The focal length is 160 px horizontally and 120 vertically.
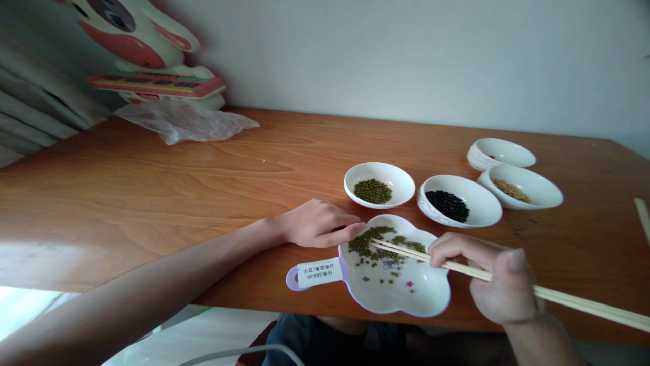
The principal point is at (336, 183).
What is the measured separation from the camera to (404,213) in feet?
0.968

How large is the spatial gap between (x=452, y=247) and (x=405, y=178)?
6.22 inches

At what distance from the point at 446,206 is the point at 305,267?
0.265 meters

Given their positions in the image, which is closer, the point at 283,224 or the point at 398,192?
the point at 283,224

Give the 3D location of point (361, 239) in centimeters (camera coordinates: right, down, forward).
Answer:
(3.8, 11.5, 24.3)

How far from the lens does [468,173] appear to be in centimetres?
38.0

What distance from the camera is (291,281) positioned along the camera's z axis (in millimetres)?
176

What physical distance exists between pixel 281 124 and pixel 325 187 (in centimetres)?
30.2

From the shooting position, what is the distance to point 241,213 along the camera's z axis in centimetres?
26.8

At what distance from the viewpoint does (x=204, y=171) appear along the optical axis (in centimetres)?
32.1

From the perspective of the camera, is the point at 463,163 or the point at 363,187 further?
the point at 463,163

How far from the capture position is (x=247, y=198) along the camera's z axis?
0.288 m

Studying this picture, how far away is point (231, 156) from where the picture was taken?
1.163 feet

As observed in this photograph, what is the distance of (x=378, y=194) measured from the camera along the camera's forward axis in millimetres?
297

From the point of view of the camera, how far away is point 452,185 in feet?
0.961

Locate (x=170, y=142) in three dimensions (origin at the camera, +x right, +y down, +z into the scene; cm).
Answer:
(-37.7, -12.5, 35.5)

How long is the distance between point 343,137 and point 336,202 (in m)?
0.251

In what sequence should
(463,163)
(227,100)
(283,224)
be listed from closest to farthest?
(283,224), (463,163), (227,100)

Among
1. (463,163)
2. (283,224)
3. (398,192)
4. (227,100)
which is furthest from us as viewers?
(227,100)

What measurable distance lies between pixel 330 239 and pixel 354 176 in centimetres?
14.5

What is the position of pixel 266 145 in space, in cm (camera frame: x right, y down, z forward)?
(-17.5, -12.4, 38.9)

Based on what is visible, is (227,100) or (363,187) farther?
(227,100)

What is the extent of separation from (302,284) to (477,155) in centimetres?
44.1
